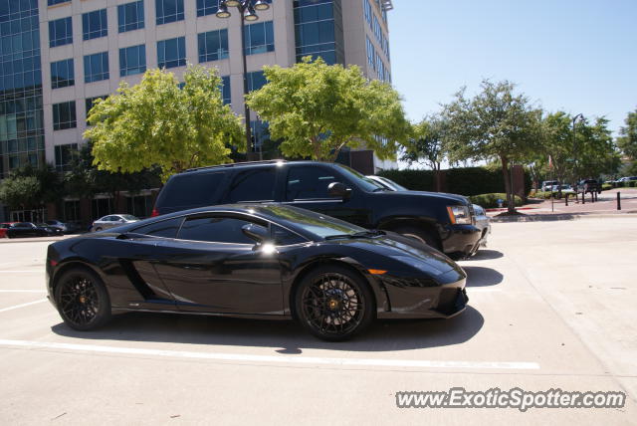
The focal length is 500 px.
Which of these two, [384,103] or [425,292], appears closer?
[425,292]

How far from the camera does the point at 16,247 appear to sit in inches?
947

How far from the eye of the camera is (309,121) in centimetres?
2480

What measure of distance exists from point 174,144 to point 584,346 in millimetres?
22828

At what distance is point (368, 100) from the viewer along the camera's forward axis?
2662 cm

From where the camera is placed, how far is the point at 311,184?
24.6 ft

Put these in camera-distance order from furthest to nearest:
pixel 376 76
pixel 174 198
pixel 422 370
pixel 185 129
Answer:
pixel 376 76 > pixel 185 129 > pixel 174 198 > pixel 422 370

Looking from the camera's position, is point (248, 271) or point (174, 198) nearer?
point (248, 271)

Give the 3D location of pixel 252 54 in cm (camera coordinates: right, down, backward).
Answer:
(-501, -1202, -3803)

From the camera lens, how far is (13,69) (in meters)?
49.4

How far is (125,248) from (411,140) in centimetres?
3791

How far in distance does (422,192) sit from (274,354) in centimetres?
403

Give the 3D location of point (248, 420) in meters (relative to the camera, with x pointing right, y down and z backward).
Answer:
(-0.43, 1.26, -3.05)

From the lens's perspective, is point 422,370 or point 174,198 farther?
point 174,198

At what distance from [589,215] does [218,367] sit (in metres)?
22.3

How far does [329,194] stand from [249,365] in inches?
138

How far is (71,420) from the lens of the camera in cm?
318

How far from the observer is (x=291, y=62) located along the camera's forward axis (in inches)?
1486

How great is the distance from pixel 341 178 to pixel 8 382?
15.7 feet

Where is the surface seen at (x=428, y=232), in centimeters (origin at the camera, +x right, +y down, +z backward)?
(155, 27, -706)

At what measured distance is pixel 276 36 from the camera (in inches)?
1476

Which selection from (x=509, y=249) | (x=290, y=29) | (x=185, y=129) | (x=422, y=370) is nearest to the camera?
(x=422, y=370)

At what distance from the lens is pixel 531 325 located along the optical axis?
4.82 metres
